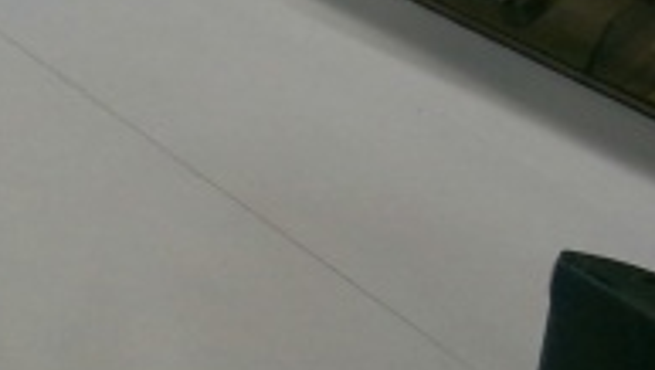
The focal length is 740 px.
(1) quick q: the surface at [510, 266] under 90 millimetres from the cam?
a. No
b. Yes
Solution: a
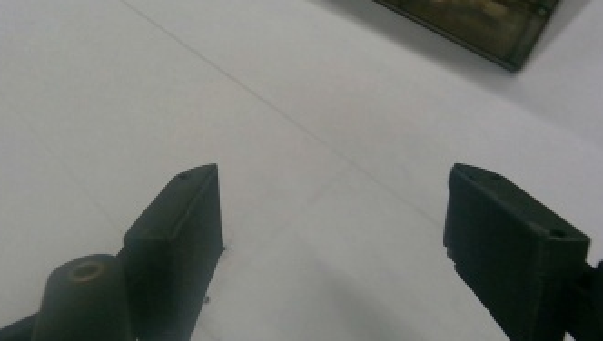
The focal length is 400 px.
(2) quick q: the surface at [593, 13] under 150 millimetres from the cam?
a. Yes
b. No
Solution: b
